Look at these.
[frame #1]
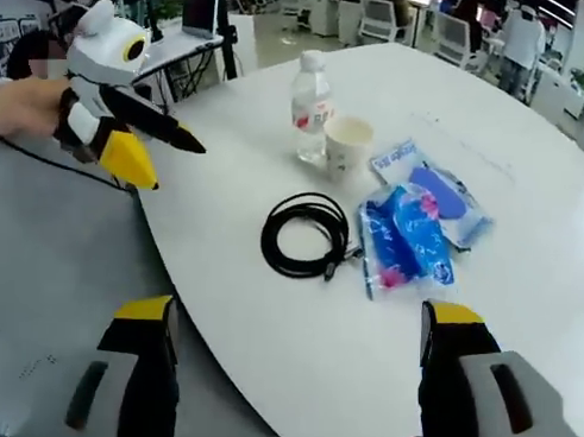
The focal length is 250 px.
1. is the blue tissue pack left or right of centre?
right
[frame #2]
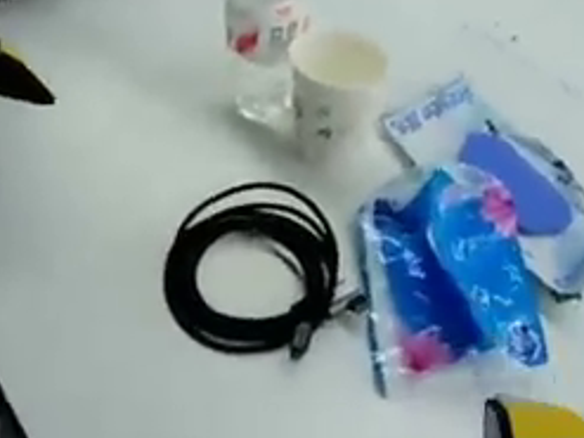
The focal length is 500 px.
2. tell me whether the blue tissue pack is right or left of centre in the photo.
right
